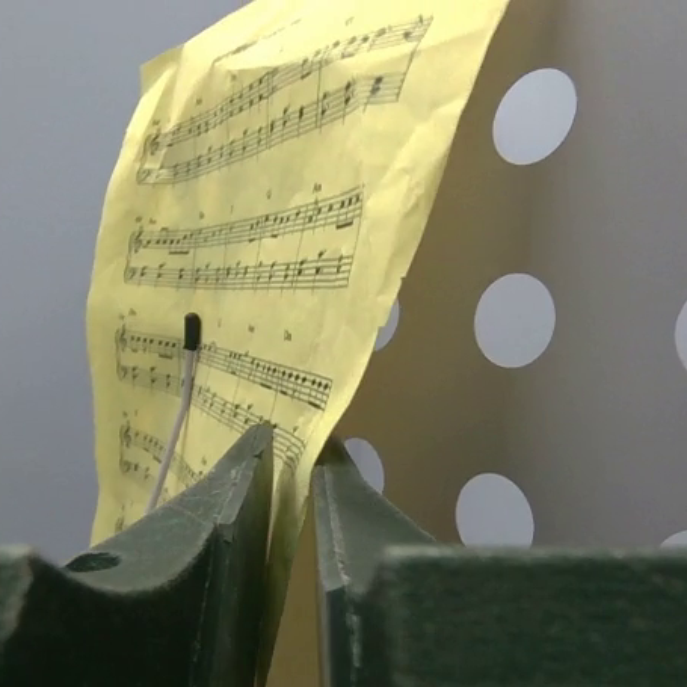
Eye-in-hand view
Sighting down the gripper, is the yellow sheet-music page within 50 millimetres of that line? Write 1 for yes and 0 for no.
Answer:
1
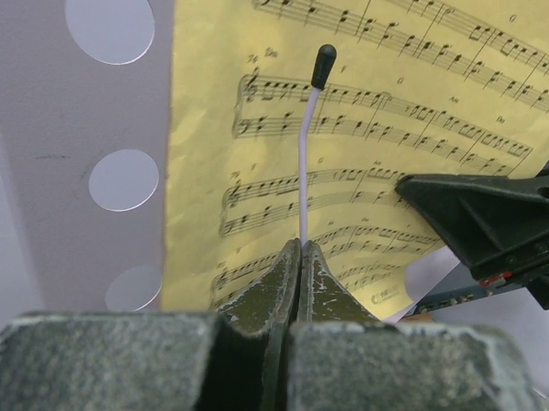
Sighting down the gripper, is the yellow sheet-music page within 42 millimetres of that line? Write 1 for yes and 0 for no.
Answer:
0
